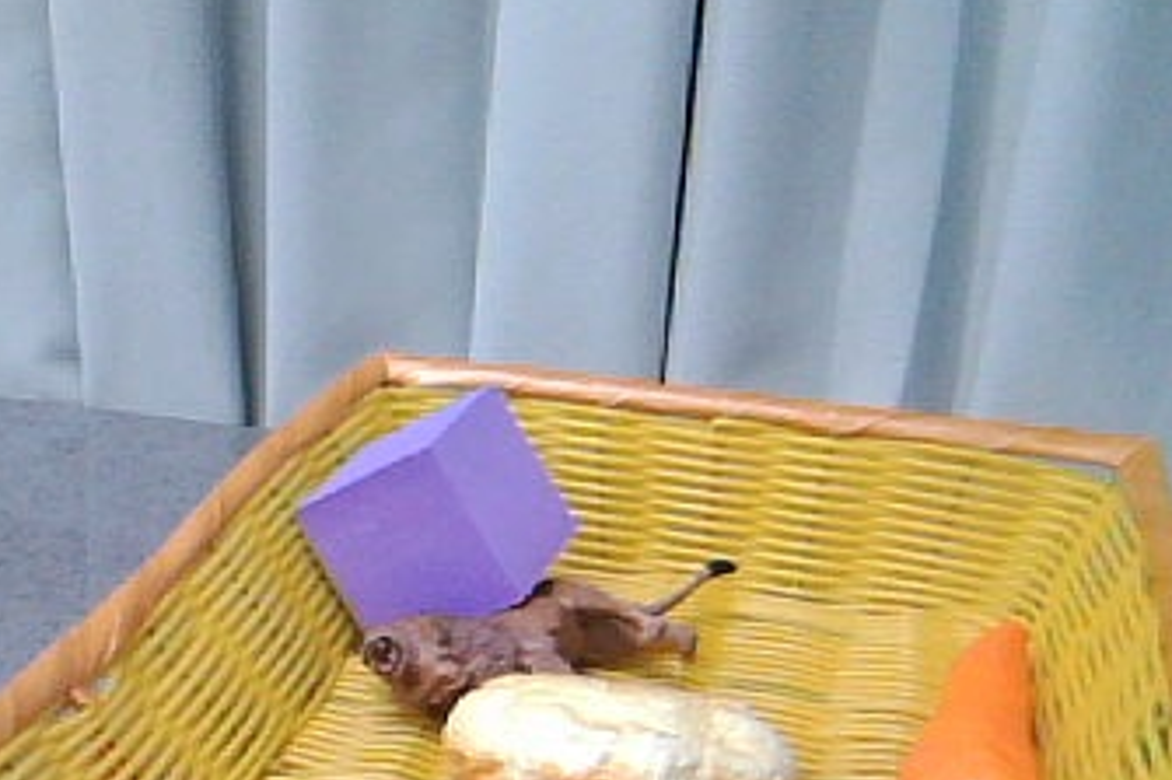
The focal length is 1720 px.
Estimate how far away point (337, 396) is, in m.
0.63
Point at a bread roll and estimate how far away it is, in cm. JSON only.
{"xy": [624, 771], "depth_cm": 45.0}
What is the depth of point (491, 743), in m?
0.47
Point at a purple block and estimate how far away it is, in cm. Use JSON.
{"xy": [446, 515], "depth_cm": 54.0}
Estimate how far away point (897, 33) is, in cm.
67.9
